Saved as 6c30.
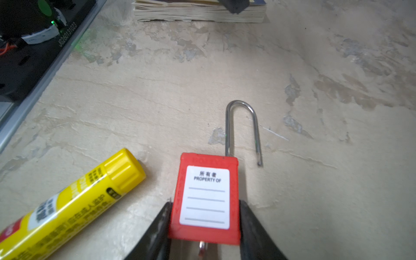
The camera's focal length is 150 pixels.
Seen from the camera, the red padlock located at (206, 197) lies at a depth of 0.08m.
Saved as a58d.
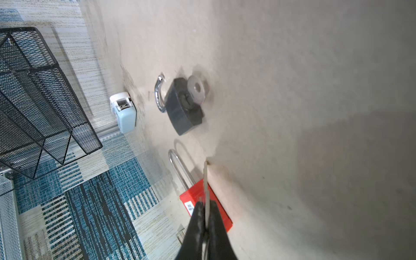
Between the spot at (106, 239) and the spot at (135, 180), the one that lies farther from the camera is the spot at (135, 180).
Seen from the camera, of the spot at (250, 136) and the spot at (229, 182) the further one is the spot at (229, 182).
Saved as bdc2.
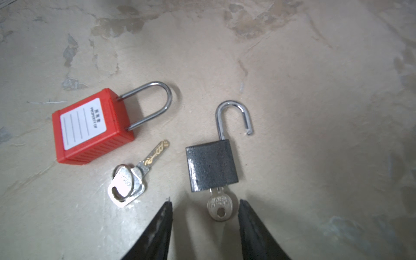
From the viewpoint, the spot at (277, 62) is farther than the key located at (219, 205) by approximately 0.03m.
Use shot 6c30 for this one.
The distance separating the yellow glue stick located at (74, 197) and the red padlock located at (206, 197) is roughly 0.07m.
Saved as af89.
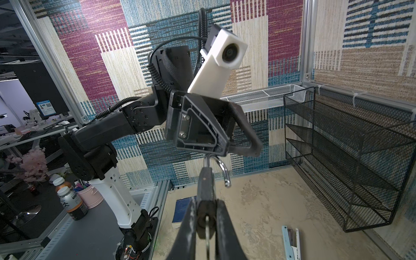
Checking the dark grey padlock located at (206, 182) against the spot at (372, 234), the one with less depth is the dark grey padlock located at (206, 182).
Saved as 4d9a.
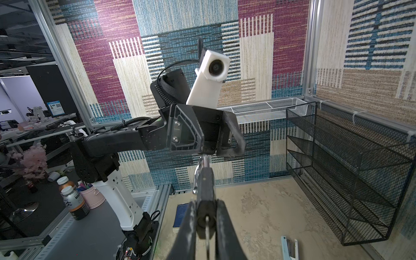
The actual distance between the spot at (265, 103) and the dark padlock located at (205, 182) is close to 0.66m.
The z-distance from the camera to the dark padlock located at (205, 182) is 0.10m.
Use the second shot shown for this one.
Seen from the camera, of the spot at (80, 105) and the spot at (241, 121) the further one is the spot at (80, 105).
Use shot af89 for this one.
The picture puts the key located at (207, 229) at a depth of 0.07m.
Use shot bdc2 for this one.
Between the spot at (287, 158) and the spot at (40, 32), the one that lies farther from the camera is the spot at (40, 32).
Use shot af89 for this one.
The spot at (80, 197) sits 0.72m from the camera.
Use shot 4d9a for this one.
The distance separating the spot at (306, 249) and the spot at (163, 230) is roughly 0.53m.
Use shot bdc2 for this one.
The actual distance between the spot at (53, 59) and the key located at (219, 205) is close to 0.21m.
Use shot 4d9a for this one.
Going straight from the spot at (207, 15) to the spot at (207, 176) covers 0.64m.
